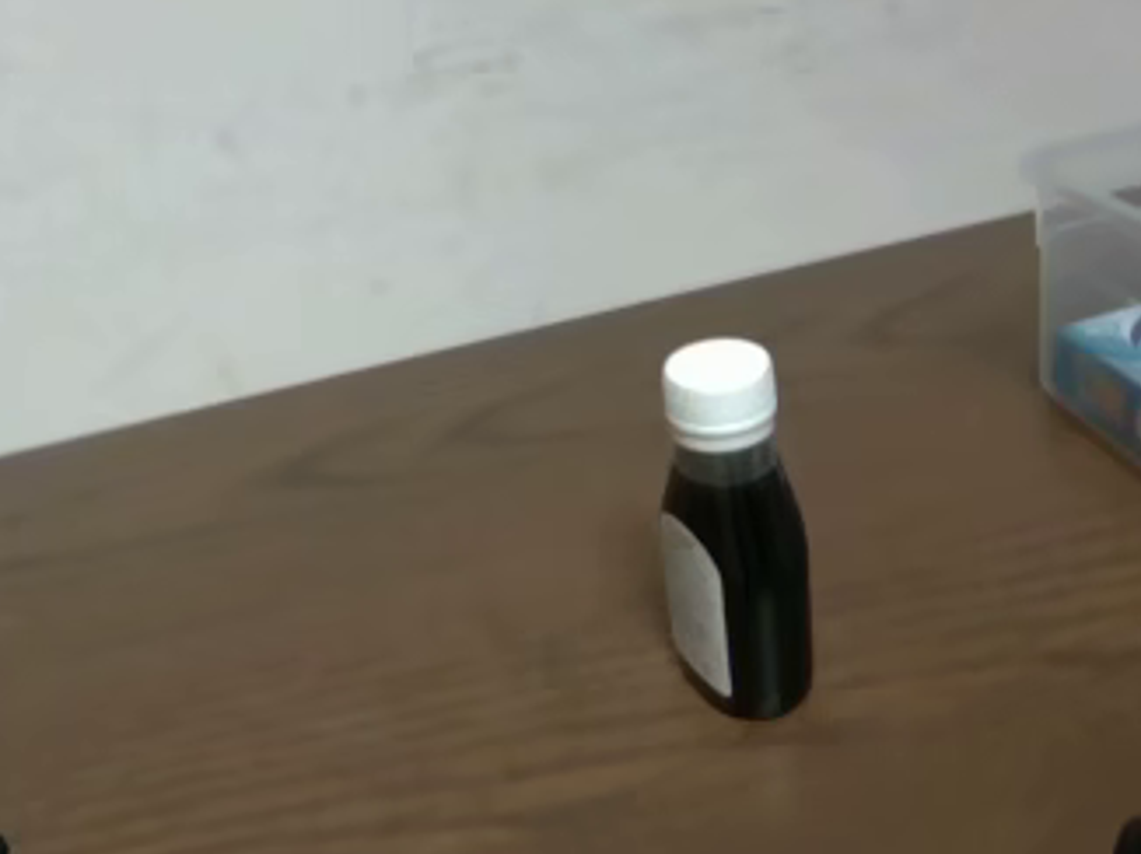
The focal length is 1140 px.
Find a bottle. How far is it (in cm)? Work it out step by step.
Position in the image: (729, 530)
Edge pixels: (662, 533), (801, 527)
Apparent span = sqrt((801 - 662)^2 + (533 - 527)^2) = 139 px
Actual span: about 3.9 cm
Distance from the camera = focal length * actual span / apparent span = 1140 * 3.9 / 139 = 32.0 cm
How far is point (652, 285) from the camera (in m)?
0.63
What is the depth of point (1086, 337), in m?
0.43
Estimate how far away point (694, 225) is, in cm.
61.6
